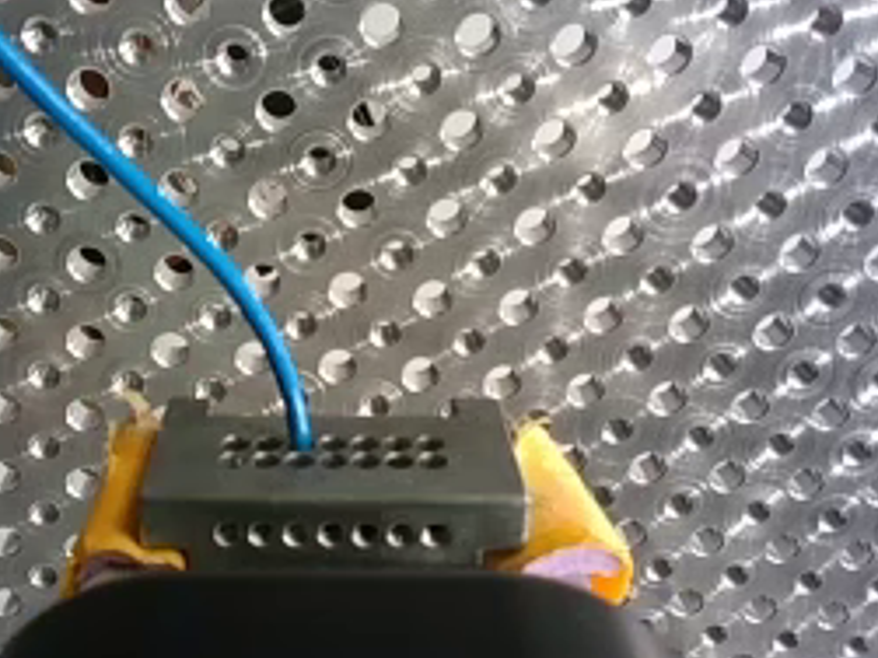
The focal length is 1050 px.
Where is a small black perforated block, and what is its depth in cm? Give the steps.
Location: (400, 498)
Edges: (145, 484), (522, 484)
Apparent size = 522 - 145 = 377 px
Physical size ~ 4.3 cm
Depth = focal length * physical size / apparent size = 1050 * 4.3 / 377 = 12.0 cm
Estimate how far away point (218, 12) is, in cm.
21.7
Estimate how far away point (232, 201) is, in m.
0.234
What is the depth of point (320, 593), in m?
0.084
